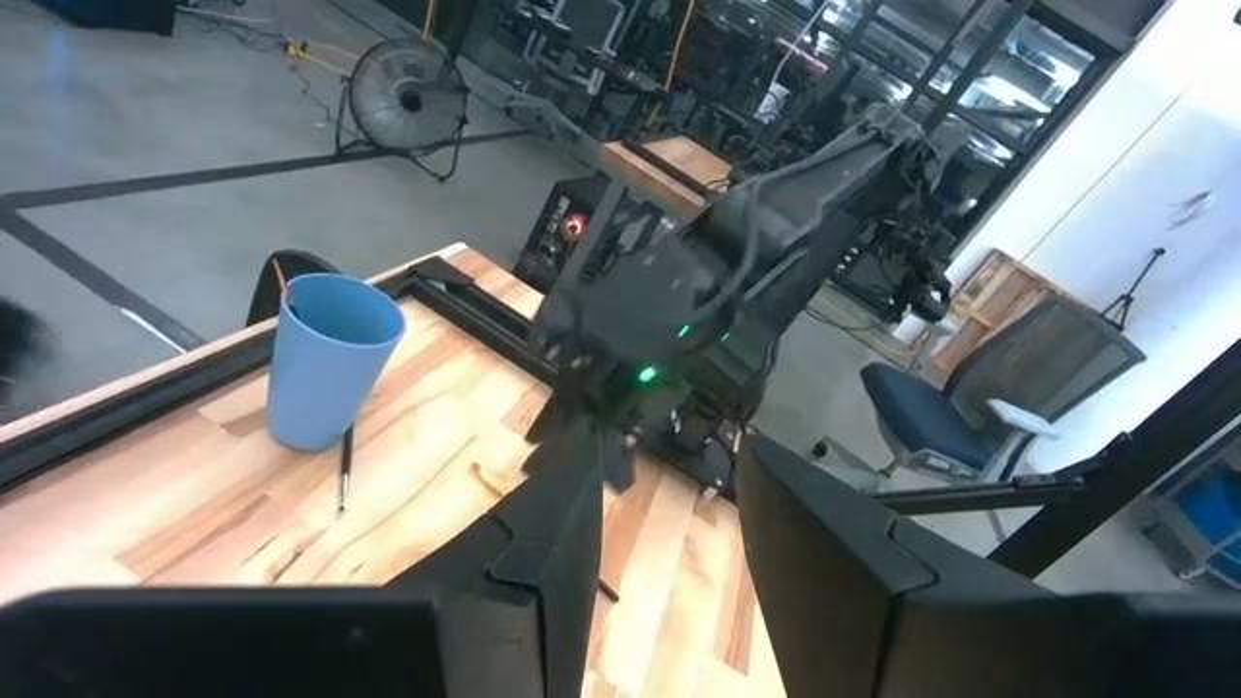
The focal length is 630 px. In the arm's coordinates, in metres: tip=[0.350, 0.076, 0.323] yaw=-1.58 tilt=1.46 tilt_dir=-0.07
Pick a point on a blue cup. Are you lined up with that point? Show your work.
Blue cup: pixel (313, 348)
Spot straight below the gripper: below the picture
Gap right in the picture ≈ -0.141 m
Gap up in the picture ≈ 0.286 m
Picture right, in the arm's axes = (cos(yaw), sin(yaw)) = (cos(-1.58), sin(-1.58)) = (-0.009, -1.000)
Picture up, in the arm's axes = (-sin(yaw), cos(yaw)) = (1.000, -0.009)
Move = gap right × picture right + gap up × picture up = -0.141 × (-0.009, -1.000) + 0.286 × (1.000, -0.009) = (0.287, 0.138) m
Target = tip + move = (0.350, 0.076) + (0.287, 0.138) = (0.637, 0.214) m
Distance to move = √(0.287² + 0.138²) = 0.318 m
Lined up (within 0.02 m)? 0.318 ≥ 0.02, so no
